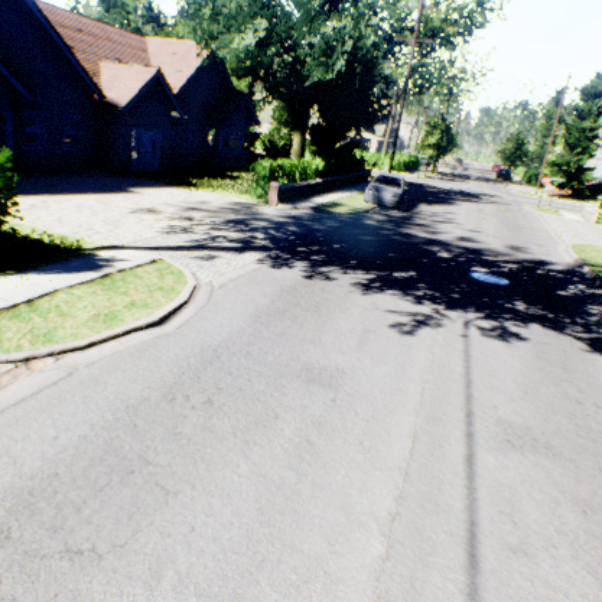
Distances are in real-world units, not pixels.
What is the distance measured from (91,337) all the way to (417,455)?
4849 millimetres

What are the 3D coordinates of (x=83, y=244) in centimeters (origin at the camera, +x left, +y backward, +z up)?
(538, -1138, 142)

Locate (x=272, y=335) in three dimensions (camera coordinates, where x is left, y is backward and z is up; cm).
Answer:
(49, -800, -57)

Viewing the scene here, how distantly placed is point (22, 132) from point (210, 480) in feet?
65.4

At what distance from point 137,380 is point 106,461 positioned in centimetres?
153

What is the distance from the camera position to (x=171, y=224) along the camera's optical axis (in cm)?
1454

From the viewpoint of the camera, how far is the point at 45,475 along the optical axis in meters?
4.48

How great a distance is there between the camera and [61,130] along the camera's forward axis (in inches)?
815

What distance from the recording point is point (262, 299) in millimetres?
9457

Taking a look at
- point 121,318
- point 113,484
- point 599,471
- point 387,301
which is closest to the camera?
point 113,484

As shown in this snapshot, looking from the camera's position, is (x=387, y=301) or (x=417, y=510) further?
(x=387, y=301)

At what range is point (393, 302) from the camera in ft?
34.0

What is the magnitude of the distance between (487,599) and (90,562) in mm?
3185

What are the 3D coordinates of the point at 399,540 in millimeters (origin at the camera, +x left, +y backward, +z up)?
(-894, -4323, -2164)

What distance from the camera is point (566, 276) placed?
1511 cm

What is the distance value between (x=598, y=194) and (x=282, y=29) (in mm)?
43504

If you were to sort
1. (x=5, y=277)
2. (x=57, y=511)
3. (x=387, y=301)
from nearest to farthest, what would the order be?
(x=57, y=511), (x=5, y=277), (x=387, y=301)

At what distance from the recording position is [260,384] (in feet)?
21.2

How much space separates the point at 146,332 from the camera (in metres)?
7.46

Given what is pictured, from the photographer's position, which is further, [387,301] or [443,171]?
[443,171]

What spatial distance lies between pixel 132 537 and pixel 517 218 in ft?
93.1

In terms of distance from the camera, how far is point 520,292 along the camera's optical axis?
12.6 metres

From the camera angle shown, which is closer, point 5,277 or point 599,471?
point 599,471
